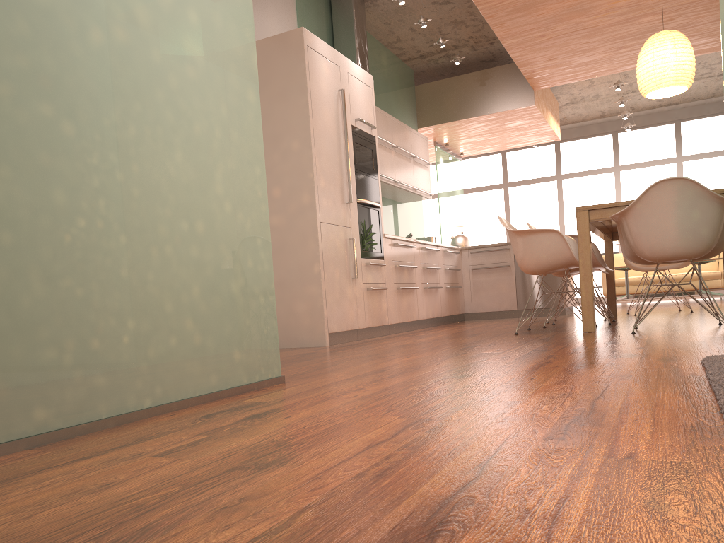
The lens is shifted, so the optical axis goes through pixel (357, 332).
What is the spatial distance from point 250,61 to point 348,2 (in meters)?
4.47

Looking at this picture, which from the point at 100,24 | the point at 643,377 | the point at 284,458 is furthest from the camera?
the point at 643,377

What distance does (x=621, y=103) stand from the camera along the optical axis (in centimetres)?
911

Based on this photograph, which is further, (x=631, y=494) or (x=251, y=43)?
(x=251, y=43)

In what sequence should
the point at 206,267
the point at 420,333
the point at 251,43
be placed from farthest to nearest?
the point at 420,333, the point at 251,43, the point at 206,267

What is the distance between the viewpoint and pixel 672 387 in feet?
5.54

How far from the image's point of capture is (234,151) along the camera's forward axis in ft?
7.33

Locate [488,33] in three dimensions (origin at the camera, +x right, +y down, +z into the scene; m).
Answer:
(1.57, -3.55, 7.43)

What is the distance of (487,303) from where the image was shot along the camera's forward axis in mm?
7507

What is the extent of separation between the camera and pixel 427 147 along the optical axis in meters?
7.65

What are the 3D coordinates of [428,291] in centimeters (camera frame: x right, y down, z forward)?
(74, -42, 651)

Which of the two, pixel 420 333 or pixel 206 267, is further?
pixel 420 333

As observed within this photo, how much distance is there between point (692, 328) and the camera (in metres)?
3.75

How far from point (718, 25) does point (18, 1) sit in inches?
268

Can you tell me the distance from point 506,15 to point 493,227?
278 inches

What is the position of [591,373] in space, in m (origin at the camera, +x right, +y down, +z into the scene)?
(0.78, 0.14, 2.07)

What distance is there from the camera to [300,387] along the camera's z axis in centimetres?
224

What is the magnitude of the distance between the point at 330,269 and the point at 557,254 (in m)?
1.60

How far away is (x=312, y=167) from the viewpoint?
446cm

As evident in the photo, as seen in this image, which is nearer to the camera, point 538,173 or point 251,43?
point 251,43

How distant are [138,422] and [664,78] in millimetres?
4682

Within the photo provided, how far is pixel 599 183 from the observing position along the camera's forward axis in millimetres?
11594

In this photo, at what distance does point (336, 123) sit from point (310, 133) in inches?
17.3
